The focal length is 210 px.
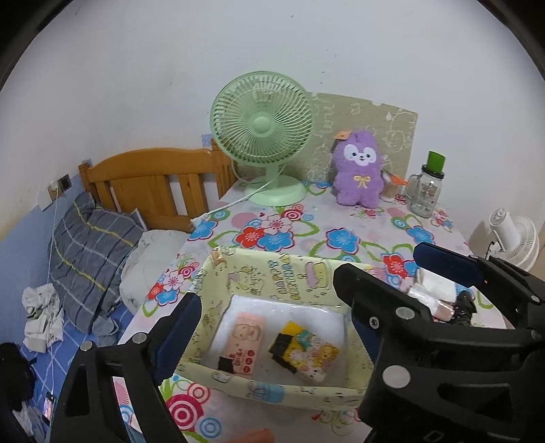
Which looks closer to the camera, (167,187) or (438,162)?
(438,162)

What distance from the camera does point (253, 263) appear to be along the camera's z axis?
0.831 ft

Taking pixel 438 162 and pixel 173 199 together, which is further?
pixel 173 199

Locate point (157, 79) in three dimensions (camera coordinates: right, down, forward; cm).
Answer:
(-41.5, -56.0, 49.3)

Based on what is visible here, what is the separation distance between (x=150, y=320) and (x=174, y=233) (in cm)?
34.9

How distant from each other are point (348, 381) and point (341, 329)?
78mm

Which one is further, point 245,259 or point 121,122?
point 121,122

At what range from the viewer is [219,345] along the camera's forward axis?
9.40 inches

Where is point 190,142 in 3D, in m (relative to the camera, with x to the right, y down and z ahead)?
(-0.295, -0.336, 0.638)

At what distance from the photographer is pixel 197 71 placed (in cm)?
47.6

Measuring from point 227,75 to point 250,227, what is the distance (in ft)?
1.565

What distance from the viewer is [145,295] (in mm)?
412

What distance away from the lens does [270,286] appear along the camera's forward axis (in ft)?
0.883

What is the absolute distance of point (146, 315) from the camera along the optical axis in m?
0.273

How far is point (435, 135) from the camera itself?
0.457m

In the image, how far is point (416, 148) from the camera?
0.506m

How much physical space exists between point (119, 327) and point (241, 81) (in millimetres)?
798

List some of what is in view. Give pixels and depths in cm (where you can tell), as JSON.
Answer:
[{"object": "pale yellow fabric bin", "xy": [290, 273], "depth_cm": 25.3}, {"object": "wooden headboard", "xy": [150, 181], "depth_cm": 73.1}, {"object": "yellow cartoon tissue pack", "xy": [307, 353], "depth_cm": 20.7}, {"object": "grey pillow", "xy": [92, 259]}, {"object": "pink tissue pack", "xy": [246, 342], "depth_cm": 23.5}, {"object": "purple plush toy", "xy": [358, 174], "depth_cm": 49.1}]
